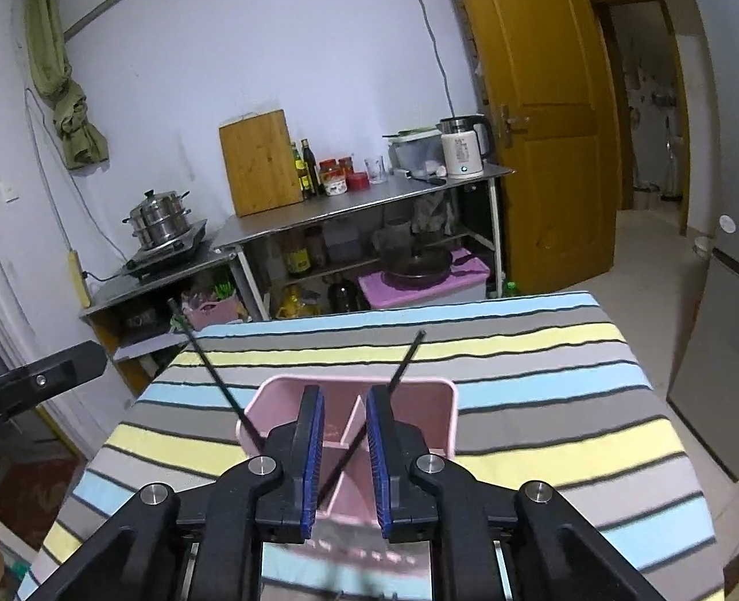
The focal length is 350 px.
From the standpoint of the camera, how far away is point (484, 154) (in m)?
1.227

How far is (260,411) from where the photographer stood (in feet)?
0.820

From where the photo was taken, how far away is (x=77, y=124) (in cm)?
103.1

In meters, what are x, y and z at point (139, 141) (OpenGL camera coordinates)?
(-1.053, 0.758, -1.271)

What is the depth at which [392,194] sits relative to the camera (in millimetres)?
1249

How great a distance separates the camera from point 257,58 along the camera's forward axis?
49.68 inches

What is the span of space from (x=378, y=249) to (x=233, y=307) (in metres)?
0.709

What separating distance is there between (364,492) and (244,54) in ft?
5.571

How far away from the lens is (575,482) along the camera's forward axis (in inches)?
9.80

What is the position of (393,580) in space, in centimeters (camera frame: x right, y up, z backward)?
(2.4, -22.3, -21.7)

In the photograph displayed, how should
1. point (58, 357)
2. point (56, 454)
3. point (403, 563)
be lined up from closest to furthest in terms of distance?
point (58, 357) < point (403, 563) < point (56, 454)

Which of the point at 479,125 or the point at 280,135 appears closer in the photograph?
the point at 479,125

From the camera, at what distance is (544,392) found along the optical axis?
0.352 metres

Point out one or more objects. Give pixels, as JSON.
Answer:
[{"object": "pink holder", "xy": [442, 411]}]

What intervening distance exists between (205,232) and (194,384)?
1.177 m

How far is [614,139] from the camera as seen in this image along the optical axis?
1420 millimetres

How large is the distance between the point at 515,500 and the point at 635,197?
3.594 metres

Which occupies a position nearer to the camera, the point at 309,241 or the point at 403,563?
the point at 403,563
